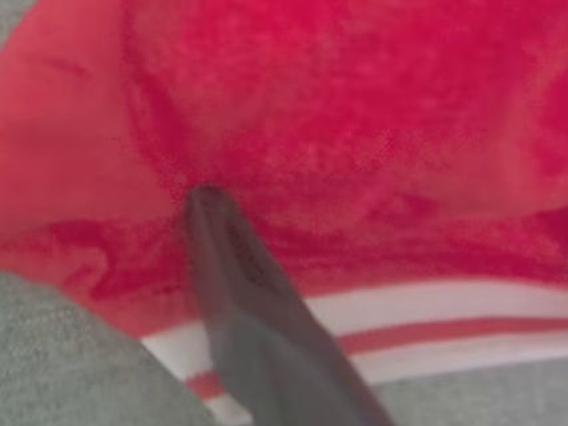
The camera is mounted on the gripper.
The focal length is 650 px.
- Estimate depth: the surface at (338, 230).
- about 11.1 cm
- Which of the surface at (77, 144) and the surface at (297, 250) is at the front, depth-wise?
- the surface at (77, 144)
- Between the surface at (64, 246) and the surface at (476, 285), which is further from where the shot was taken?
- the surface at (476, 285)
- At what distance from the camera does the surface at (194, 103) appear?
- about 9.5 cm
